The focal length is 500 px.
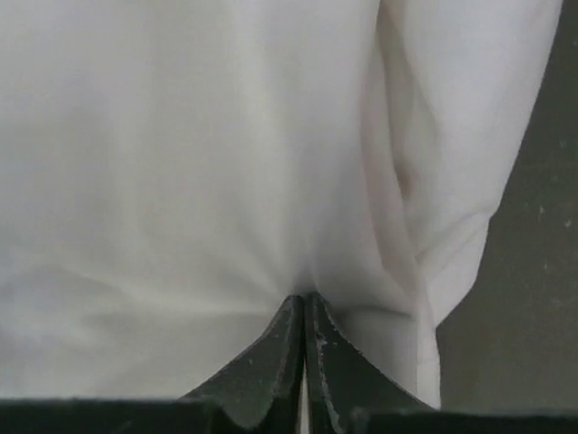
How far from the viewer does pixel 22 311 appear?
16.5 cm

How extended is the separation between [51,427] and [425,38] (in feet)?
0.351

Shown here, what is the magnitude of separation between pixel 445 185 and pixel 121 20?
94mm

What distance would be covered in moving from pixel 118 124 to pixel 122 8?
0.030m

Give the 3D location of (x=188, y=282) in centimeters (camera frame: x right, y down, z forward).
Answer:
(-3.0, 2.0, 15.0)

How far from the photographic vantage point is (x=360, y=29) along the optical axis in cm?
11.5

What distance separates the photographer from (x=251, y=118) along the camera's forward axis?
13.2 centimetres

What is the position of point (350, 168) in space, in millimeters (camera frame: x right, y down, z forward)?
(16, -12, 124)

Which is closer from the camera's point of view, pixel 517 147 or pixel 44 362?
pixel 517 147

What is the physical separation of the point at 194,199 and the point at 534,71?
0.093m

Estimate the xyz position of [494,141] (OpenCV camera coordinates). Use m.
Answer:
(0.049, -0.018, 0.116)

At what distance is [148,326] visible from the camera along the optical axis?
15.7 cm

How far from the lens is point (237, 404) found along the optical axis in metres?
0.072

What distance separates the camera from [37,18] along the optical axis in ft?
0.450

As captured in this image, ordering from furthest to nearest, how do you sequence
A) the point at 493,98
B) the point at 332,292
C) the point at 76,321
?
1. the point at 76,321
2. the point at 332,292
3. the point at 493,98

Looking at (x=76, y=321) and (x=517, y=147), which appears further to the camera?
(x=76, y=321)

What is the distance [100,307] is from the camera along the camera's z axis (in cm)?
15.8

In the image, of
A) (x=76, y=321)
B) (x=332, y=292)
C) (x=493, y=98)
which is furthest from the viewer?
(x=76, y=321)

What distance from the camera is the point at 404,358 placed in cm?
12.9

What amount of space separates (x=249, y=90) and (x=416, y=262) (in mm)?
62

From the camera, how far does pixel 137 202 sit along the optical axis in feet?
0.480

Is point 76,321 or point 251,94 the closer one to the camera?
point 251,94

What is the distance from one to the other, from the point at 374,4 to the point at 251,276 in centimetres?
7.9
